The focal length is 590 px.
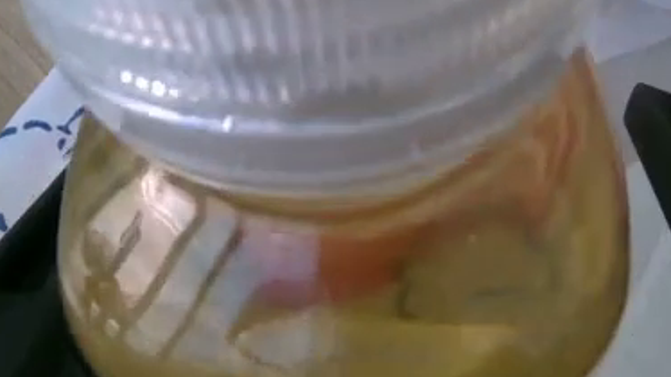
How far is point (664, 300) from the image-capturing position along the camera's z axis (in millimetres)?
180

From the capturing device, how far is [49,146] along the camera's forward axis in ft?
0.460

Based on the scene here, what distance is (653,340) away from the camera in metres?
0.174

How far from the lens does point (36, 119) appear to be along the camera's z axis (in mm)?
144

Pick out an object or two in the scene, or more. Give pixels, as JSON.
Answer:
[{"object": "bottle", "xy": [332, 264]}]
